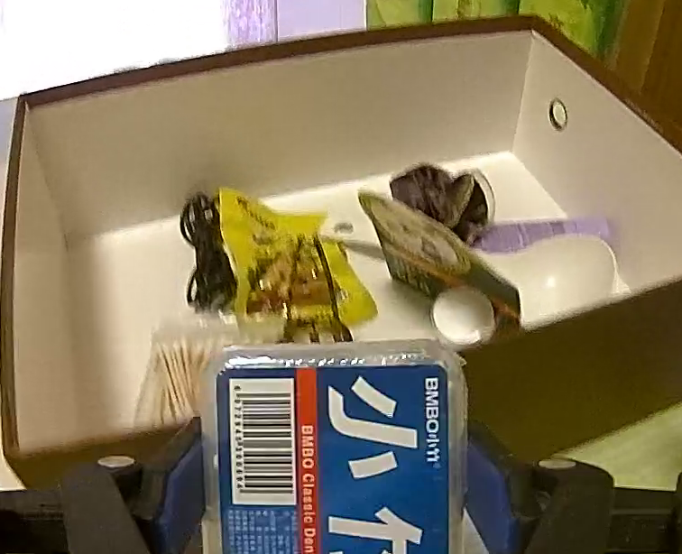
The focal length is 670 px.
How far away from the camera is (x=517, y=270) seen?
389 mm

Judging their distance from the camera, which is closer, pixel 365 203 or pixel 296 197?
pixel 365 203

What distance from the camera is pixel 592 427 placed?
0.308 m

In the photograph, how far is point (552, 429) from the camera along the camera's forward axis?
0.952 feet

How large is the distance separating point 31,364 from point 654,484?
0.967ft

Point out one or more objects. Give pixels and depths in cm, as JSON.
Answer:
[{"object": "brown white-lined cardboard box", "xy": [605, 364], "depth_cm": 26.3}]

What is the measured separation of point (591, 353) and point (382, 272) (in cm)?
17.8

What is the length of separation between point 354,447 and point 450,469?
0.020 m

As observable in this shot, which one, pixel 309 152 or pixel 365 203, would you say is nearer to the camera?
pixel 365 203

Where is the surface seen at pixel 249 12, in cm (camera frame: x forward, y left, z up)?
(142.1, 20.6, 59.4)

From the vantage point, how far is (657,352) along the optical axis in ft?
0.904

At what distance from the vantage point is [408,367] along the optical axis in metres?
0.133

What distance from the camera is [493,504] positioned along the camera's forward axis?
11.1 cm

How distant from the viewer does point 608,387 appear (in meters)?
0.281

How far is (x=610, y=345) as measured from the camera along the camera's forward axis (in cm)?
25.3

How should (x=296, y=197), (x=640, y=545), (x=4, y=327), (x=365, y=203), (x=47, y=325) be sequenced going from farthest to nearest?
(x=296, y=197)
(x=365, y=203)
(x=47, y=325)
(x=4, y=327)
(x=640, y=545)

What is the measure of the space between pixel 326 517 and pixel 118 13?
1.444 meters

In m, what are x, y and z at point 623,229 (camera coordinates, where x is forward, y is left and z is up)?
(0.396, -0.178, 0.029)
